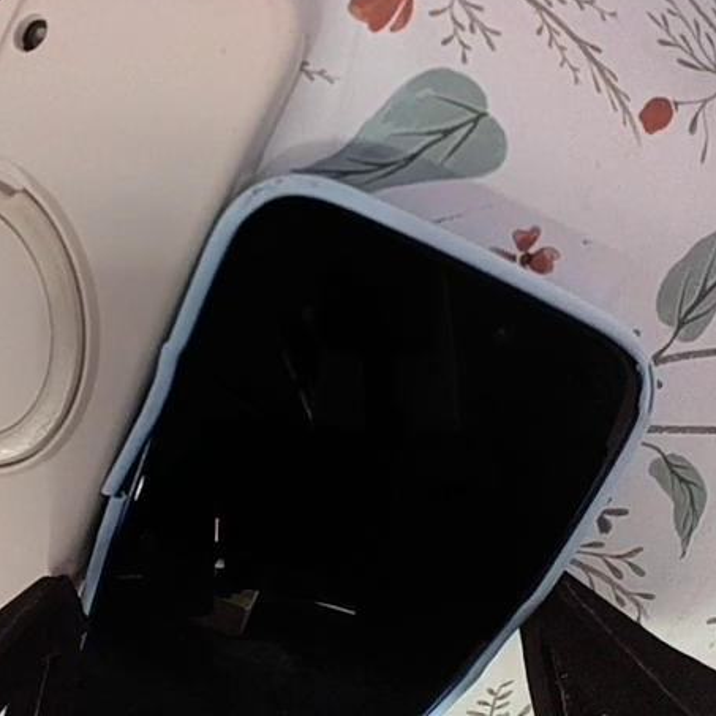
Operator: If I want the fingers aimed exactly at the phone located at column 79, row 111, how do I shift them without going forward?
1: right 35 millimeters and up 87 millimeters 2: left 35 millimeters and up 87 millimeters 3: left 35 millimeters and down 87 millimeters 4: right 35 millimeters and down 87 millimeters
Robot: 2
